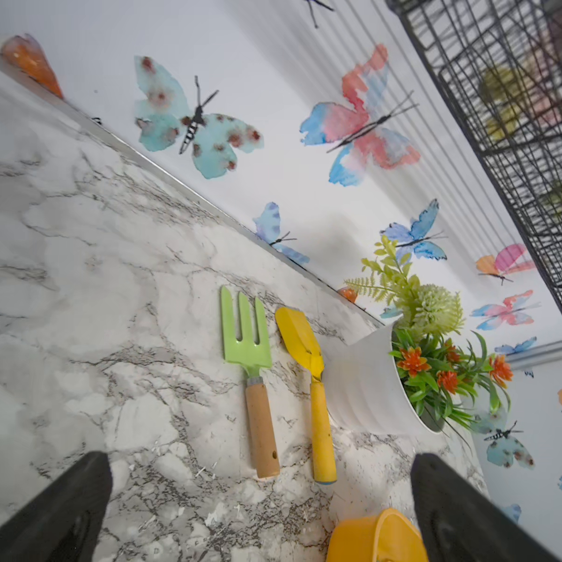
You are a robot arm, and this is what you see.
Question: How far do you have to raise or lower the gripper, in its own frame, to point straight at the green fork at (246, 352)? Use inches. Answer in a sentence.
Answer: The gripper's vertical error to the green fork at (246, 352), expressed in its own frame, is 5.3 inches down.

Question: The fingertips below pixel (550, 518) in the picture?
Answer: No.

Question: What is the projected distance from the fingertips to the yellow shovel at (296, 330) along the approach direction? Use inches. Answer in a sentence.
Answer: Along the tool axis, the yellow shovel sits beyond the tool tip by 11.0 inches.

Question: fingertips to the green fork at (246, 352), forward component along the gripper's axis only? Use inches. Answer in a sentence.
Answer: In the pointing direction, the distance still to close between the jaws and the green fork is 8.8 inches.

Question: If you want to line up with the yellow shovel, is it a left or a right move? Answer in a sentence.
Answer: In this image, the yellow shovel sits on the gripper's right.

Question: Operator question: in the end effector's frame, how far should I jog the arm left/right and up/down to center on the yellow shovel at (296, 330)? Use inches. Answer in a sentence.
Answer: The sideways and vertical offset from the gripper's axis to the yellow shovel at (296, 330) is 1.9 inches right and 5.7 inches down.

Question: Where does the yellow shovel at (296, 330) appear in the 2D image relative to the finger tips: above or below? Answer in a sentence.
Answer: In the 2D image, the yellow shovel at (296, 330) is above the finger tips.

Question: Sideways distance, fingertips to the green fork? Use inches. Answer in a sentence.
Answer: For the fingers to line up with the green fork, the hand should shift 0.5 inches left.

